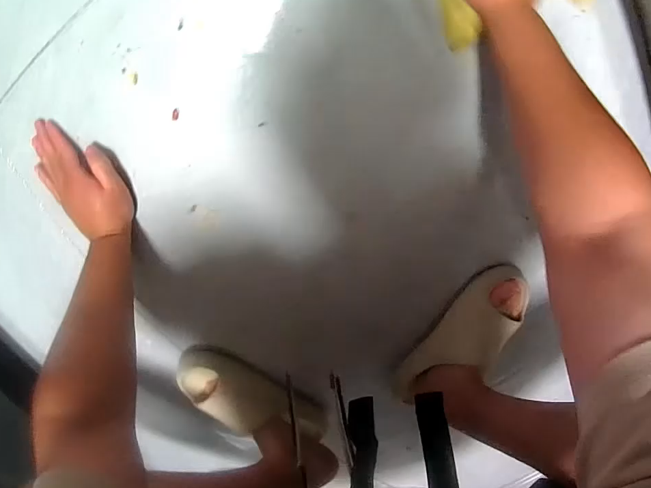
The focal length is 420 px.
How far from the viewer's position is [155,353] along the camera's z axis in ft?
1.798

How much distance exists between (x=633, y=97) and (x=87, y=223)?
66.0cm

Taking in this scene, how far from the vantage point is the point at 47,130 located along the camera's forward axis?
0.378 metres

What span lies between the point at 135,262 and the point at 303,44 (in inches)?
12.68

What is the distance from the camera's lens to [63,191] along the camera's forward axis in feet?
1.297

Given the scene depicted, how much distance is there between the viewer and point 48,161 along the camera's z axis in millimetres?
388

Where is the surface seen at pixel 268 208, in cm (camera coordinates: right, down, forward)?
(-6.2, -3.7, 45.1)

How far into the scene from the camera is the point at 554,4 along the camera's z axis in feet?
1.142

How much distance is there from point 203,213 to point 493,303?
36.7 centimetres

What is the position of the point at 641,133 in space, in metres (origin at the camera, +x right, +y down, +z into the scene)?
(0.414, -0.133, 0.423)

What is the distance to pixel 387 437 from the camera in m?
0.857

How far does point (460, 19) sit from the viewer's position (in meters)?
0.348

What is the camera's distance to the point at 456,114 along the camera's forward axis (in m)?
0.406

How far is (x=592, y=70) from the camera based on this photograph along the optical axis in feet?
1.284

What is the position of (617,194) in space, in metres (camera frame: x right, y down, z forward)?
(0.188, -0.026, 0.223)

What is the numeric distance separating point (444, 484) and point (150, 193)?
437mm

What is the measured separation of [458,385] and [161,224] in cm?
41.2
